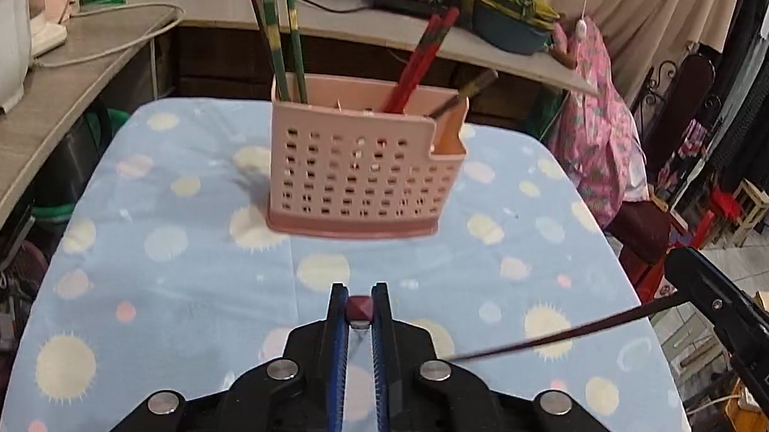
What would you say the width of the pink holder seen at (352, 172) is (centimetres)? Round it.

18 centimetres

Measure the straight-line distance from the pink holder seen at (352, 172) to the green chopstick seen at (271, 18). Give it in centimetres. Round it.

16 centimetres

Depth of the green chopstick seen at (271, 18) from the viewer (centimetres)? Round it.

23 centimetres

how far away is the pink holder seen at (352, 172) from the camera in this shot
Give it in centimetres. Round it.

35 centimetres

